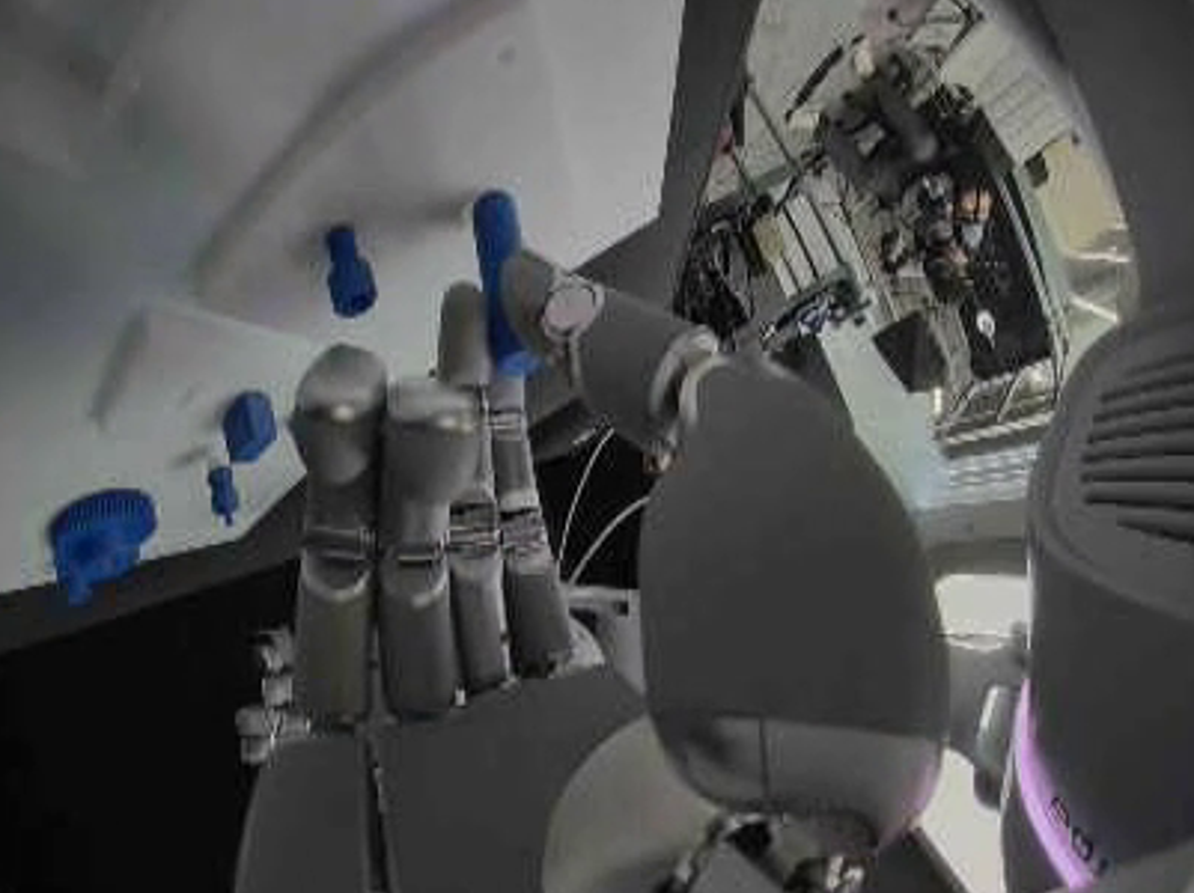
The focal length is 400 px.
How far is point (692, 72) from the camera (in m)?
0.13
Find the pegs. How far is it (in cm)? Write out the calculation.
Pixel: (352, 269)
Edges: (338, 224), (359, 317)
Apparent span = √((359 - 338)² + (317 - 224)²) = 95 px
Physical span ≈ 2.4 cm
Distance = focal length × physical span / apparent span = 400 × 2.4 / 95 = 10.1 cm
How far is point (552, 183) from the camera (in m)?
0.15
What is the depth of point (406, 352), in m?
0.20
